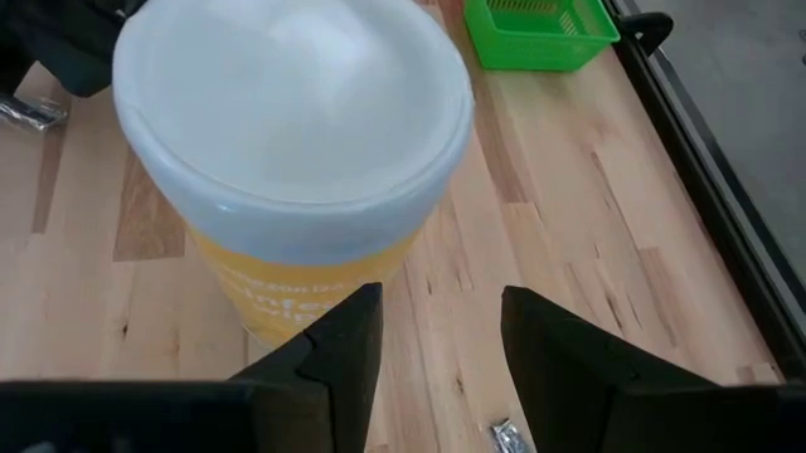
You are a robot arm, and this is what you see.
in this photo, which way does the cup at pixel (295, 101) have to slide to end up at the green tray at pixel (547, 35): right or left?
right
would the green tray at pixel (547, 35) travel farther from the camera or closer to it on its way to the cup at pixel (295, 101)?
closer
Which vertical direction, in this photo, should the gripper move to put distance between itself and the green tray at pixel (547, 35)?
down
